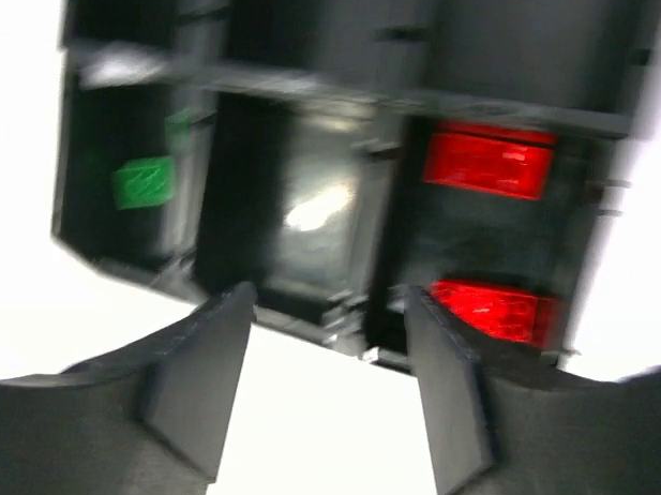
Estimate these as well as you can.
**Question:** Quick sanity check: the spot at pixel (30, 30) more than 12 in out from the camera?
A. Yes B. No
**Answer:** A.

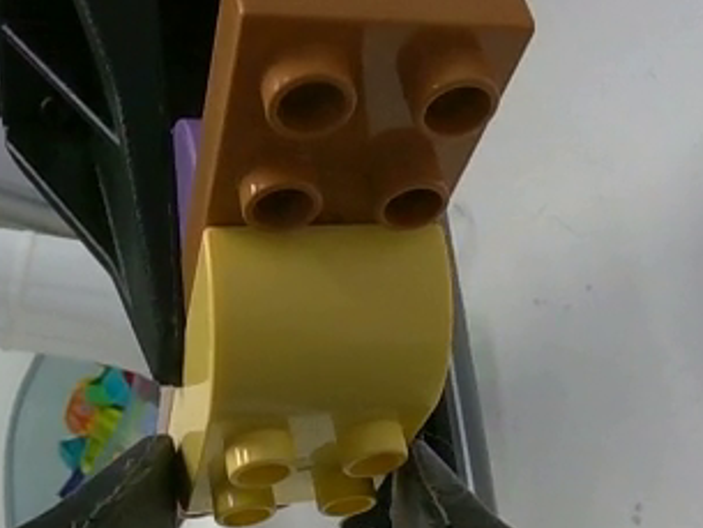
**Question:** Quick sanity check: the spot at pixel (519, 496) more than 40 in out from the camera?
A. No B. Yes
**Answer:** A.

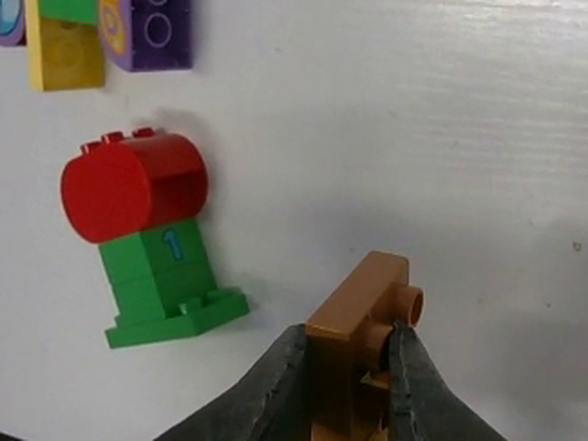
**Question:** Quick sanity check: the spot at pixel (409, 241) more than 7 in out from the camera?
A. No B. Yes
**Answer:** B.

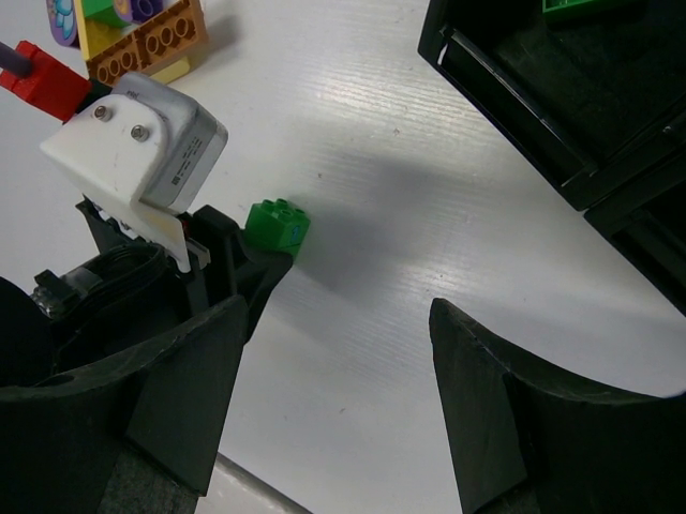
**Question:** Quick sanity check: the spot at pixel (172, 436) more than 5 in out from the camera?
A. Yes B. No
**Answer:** B.

